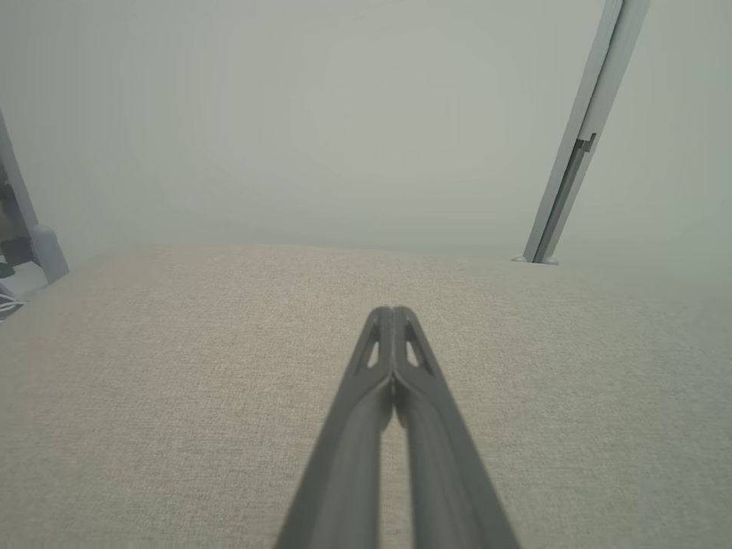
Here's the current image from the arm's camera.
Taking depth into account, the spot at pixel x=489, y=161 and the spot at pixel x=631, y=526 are 627 millimetres apart.
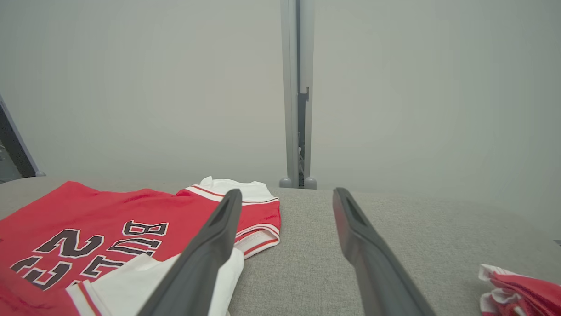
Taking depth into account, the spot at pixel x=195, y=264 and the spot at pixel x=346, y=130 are 604 millimetres apart.
